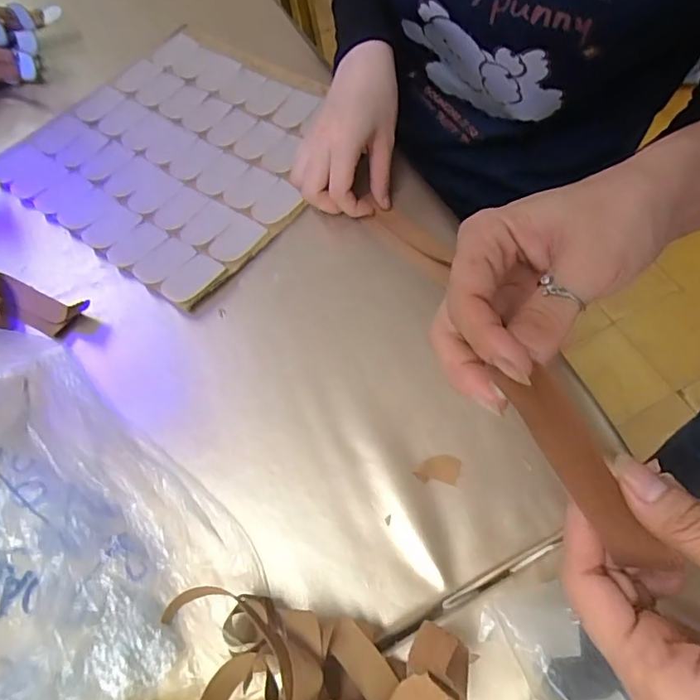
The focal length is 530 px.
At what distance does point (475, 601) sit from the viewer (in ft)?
1.04

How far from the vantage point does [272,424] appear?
38.3cm

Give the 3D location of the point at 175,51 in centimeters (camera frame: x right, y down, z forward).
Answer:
(-19.0, -32.4, 57.2)

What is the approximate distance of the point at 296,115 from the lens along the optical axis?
51.4 centimetres

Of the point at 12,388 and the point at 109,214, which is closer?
the point at 12,388

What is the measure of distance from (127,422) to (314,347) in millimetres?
147

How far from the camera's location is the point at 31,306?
42.7cm

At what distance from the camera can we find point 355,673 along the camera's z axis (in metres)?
0.28

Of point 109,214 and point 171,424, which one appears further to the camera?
point 109,214

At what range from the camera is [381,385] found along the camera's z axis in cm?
39.3

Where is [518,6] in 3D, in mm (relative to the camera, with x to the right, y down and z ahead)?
(124, -253, 388)

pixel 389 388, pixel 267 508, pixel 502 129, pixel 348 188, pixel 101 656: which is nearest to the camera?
pixel 101 656

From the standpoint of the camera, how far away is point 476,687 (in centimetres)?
29.5

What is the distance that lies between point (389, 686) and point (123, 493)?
0.20 metres

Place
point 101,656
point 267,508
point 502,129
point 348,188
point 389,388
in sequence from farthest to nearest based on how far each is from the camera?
point 502,129 → point 348,188 → point 389,388 → point 267,508 → point 101,656

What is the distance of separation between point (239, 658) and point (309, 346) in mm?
215

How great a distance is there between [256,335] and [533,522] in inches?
9.49

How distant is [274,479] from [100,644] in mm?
133

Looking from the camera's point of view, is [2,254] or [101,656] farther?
[2,254]

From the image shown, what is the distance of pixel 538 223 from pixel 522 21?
0.894 feet

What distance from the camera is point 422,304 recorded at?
41.6cm

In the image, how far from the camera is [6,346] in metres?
0.41

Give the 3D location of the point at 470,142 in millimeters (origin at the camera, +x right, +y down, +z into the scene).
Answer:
(124, -213, 539)
